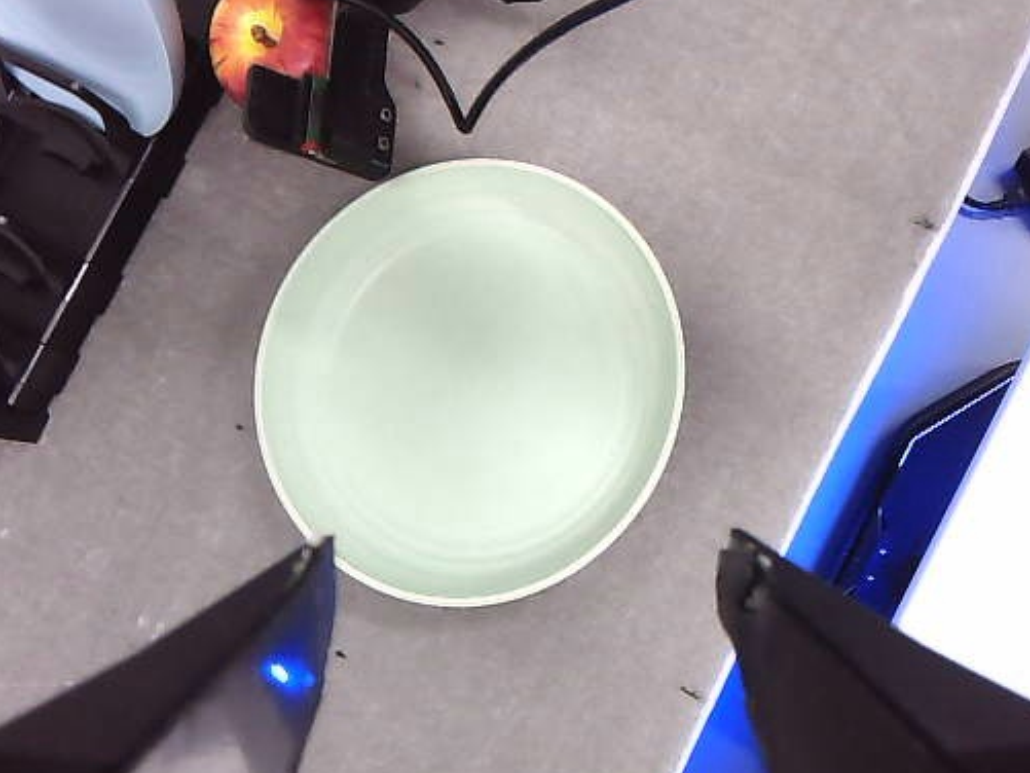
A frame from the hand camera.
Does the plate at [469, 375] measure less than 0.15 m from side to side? No.
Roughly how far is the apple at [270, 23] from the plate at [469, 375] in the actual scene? approx 18.0 cm
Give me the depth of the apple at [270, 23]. 41.6 cm.
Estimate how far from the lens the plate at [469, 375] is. It's roughly 43.3 cm from the lens.
